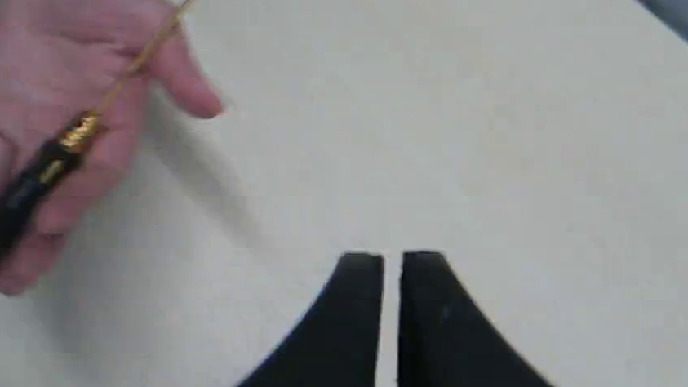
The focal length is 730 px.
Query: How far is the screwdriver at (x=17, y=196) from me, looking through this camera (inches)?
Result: 11.2
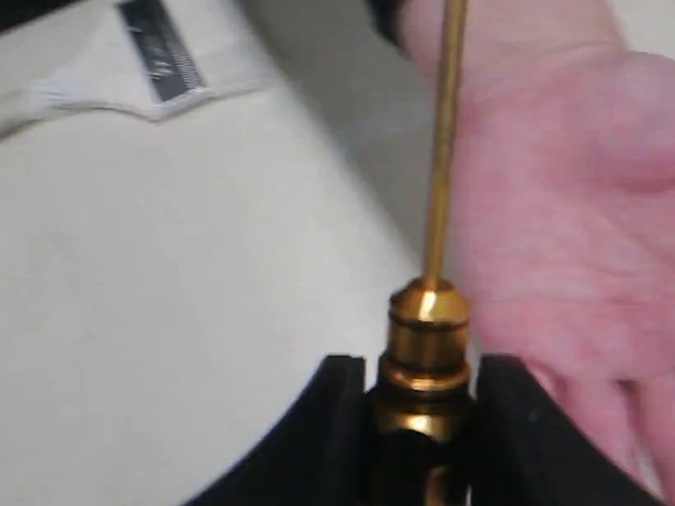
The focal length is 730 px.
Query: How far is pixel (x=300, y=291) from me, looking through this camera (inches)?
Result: 13.7
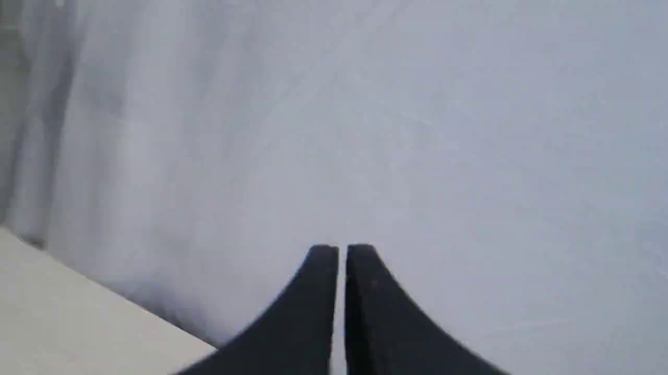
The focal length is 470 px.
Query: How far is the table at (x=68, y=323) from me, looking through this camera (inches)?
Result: 25.8
